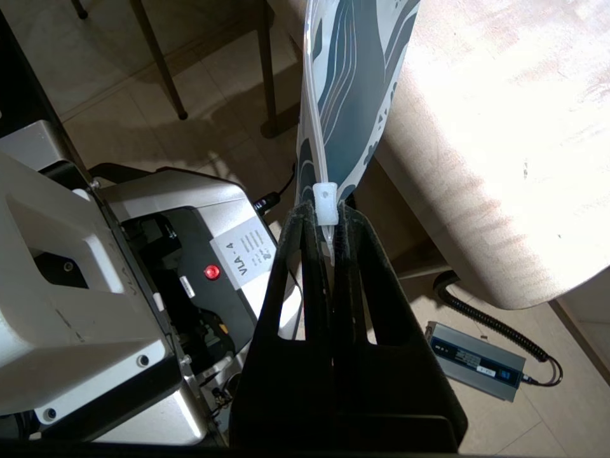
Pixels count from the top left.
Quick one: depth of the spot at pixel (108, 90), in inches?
42 inches
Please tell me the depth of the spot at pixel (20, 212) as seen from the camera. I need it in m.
0.26 meters
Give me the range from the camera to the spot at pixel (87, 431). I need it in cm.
37 centimeters
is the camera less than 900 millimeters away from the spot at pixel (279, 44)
no
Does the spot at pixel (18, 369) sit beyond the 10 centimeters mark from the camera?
yes
